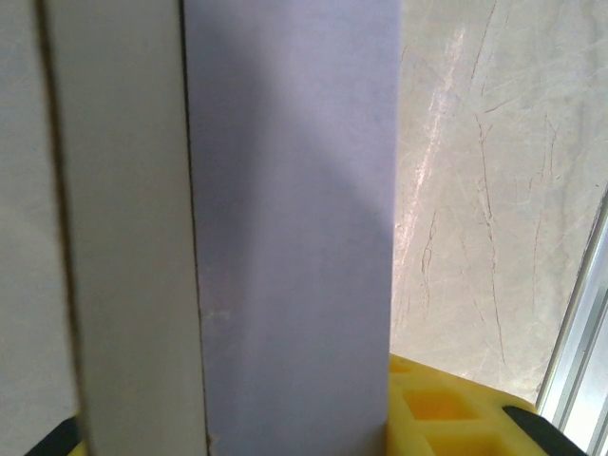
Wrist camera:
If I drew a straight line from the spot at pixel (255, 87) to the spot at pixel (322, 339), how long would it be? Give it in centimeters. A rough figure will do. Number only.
4
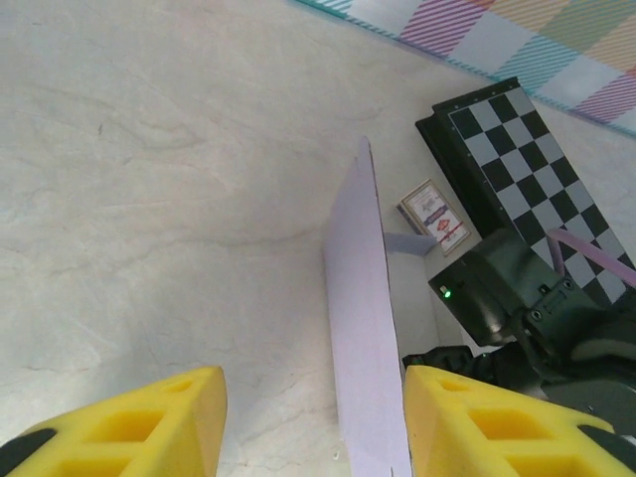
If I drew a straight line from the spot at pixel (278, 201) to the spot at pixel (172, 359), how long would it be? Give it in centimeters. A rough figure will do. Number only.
20
